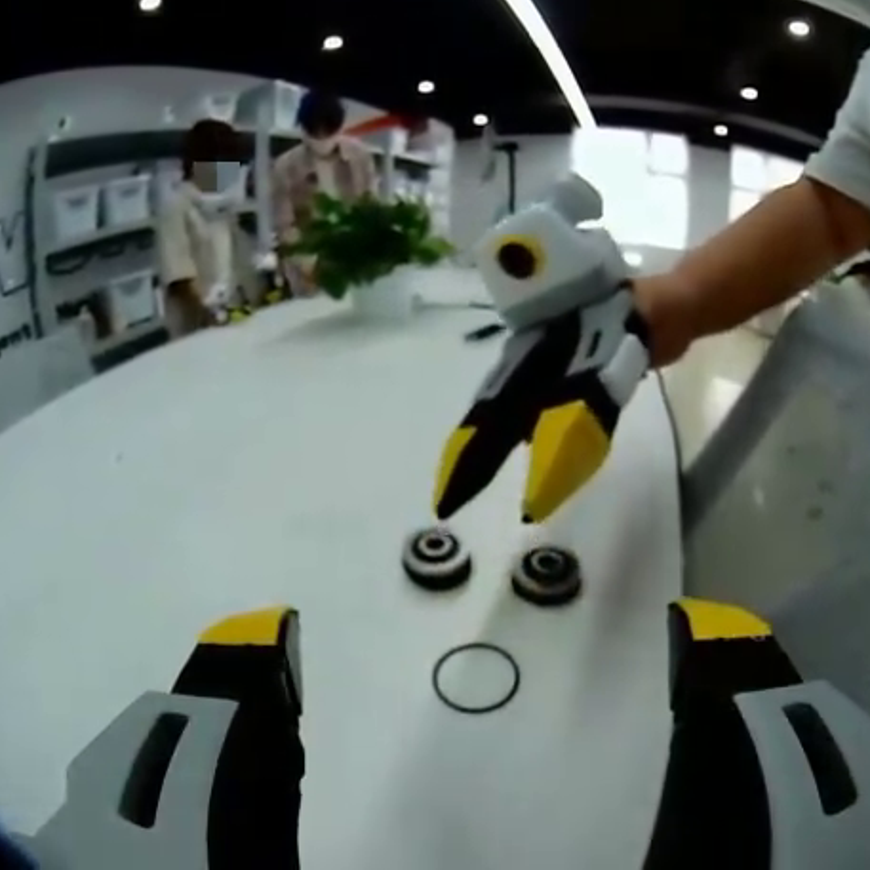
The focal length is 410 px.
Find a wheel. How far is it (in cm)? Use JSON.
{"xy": [436, 560], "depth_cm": 23.5}
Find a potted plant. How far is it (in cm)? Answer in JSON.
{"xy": [364, 240], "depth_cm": 74.9}
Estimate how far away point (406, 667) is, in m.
0.184
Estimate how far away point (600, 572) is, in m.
0.244
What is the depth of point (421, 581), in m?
0.232
